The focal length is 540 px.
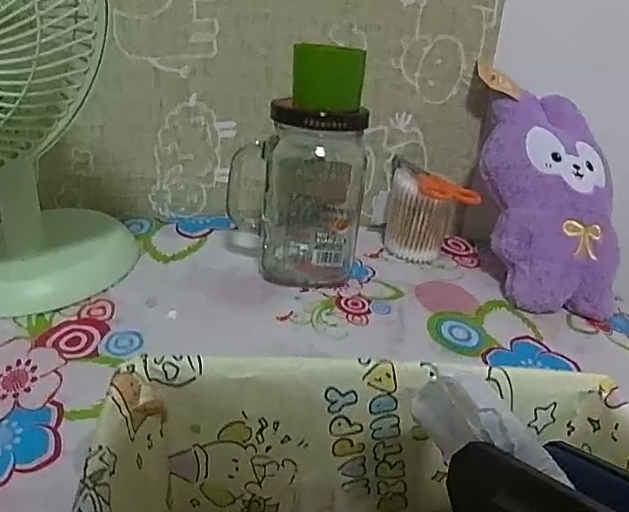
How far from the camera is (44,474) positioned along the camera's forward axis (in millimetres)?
230

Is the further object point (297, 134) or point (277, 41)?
point (277, 41)

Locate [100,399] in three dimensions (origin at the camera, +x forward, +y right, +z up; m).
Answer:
(0.286, -0.125, -0.080)

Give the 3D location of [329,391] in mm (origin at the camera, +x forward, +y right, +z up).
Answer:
(177, 5, -45)

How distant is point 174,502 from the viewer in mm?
192

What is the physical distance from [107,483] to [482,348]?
31.1 centimetres

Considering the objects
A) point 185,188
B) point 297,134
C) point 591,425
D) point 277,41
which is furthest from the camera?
point 185,188

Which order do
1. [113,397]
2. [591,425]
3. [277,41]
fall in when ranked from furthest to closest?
[277,41]
[591,425]
[113,397]

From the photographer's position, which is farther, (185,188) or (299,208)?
(185,188)

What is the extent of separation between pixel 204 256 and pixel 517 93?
13.30 inches

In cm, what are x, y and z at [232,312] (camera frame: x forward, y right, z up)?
(38.5, -5.9, -4.0)

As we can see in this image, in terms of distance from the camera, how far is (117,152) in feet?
1.651

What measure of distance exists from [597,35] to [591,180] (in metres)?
0.184

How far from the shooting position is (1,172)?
0.307 meters

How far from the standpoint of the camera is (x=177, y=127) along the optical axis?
502 millimetres

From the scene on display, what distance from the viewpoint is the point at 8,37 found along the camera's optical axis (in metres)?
0.245

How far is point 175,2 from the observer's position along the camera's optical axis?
0.448 metres

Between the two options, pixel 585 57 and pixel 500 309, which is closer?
pixel 500 309

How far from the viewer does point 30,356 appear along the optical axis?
1.032 ft

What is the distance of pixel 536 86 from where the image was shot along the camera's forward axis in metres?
0.512

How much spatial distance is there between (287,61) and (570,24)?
0.295 meters

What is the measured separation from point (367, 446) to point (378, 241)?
13.77 inches

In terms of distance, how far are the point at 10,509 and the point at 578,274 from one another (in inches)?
17.79
